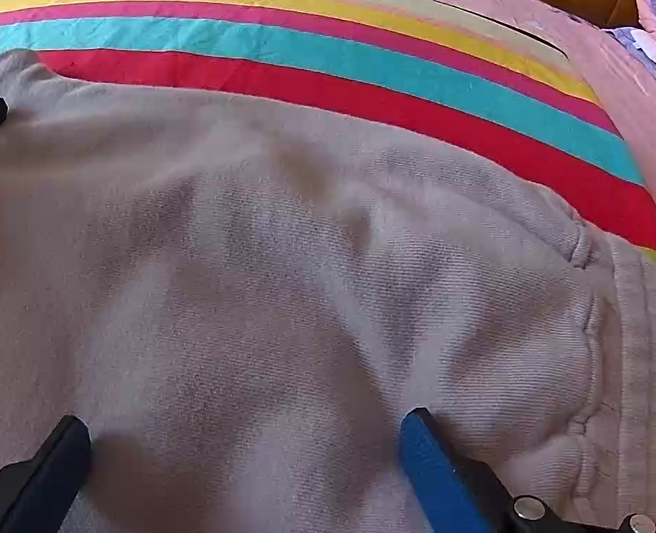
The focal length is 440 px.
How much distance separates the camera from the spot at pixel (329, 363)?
5 in
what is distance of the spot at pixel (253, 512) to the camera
4 in
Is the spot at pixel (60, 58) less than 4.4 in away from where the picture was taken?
no
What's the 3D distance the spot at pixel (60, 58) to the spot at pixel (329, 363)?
11 in
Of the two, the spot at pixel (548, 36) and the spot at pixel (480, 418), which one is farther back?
the spot at pixel (548, 36)
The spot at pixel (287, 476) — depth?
4 in
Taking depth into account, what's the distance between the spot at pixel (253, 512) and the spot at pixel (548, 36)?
41 in
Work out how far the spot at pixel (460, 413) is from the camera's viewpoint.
4 in
